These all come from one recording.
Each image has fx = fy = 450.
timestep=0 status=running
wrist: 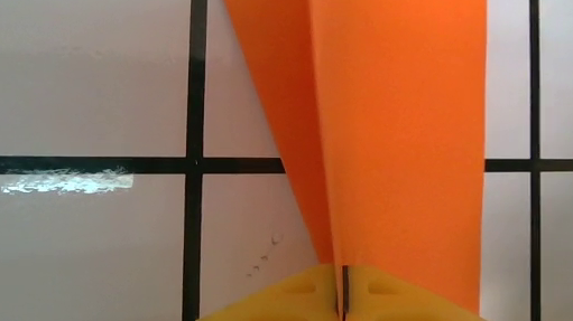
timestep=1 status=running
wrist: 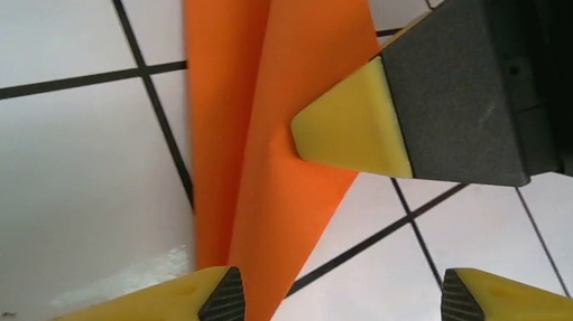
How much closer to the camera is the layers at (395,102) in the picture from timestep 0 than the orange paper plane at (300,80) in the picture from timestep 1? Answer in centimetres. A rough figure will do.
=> 3 centimeters.
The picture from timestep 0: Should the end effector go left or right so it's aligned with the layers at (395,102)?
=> Right.
